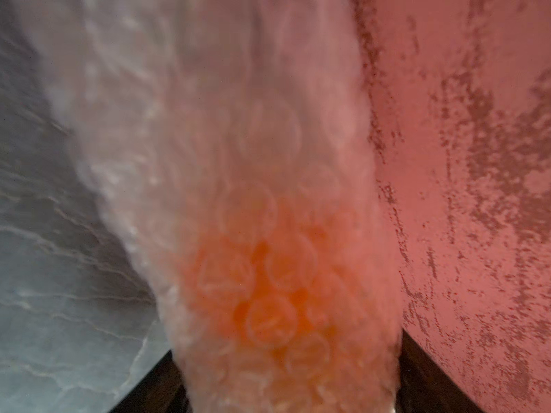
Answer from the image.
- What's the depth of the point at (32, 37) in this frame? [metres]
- Roughly 0.075 metres.
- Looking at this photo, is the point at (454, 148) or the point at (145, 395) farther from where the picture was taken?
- the point at (454, 148)
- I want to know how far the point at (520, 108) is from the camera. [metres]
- It's about 0.070 metres away.
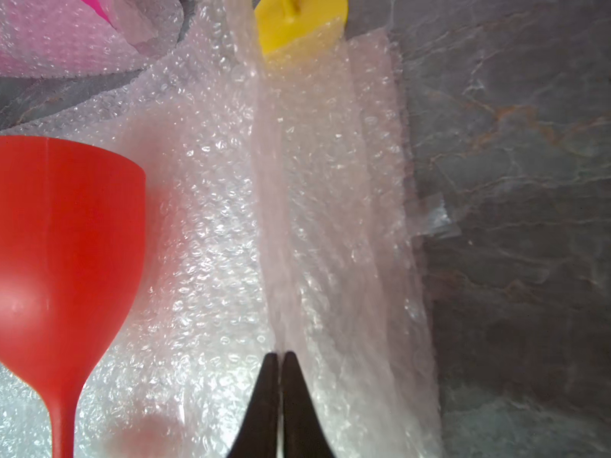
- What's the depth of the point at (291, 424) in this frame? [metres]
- Roughly 0.065 metres.
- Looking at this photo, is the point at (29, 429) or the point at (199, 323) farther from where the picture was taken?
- the point at (29, 429)
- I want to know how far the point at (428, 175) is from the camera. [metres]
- It's about 0.150 metres away.
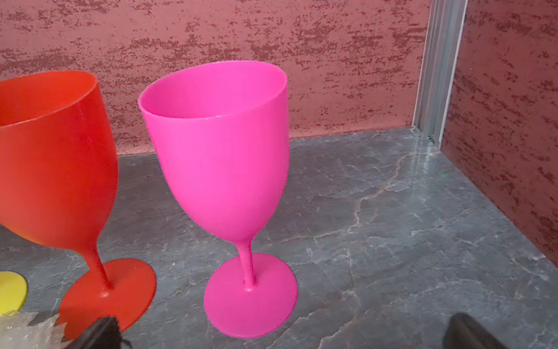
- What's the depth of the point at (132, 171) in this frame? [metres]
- Roughly 0.436 metres.
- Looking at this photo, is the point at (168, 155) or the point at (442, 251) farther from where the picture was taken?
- the point at (442, 251)
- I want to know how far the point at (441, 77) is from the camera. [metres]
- It's about 0.472 metres away.
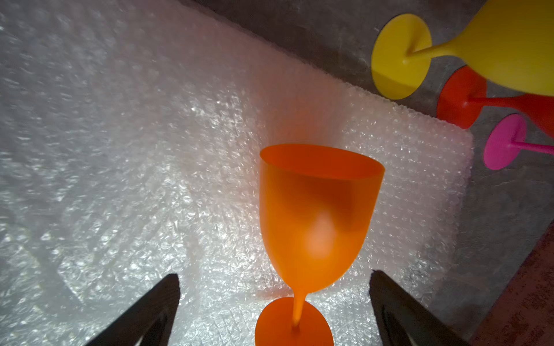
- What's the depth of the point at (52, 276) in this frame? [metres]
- Roughly 0.151 metres.
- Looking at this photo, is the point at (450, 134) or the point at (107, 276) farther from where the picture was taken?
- the point at (450, 134)
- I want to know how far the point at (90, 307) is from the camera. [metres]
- It's about 0.168 metres away.
